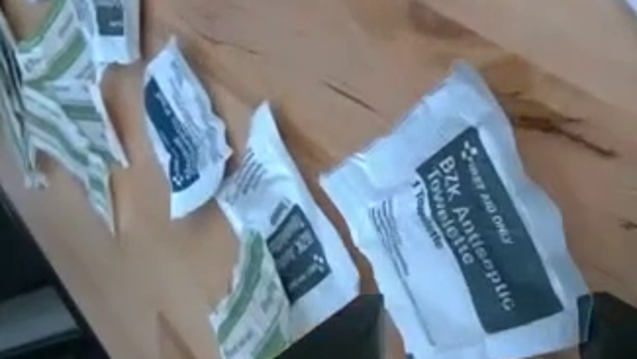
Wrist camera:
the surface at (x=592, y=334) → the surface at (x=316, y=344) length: 0.044m
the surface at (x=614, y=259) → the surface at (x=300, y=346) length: 0.047m
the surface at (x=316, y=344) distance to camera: 0.084m
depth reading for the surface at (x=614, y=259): 0.087m
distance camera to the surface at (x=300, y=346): 0.084m
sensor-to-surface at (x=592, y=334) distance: 0.093m
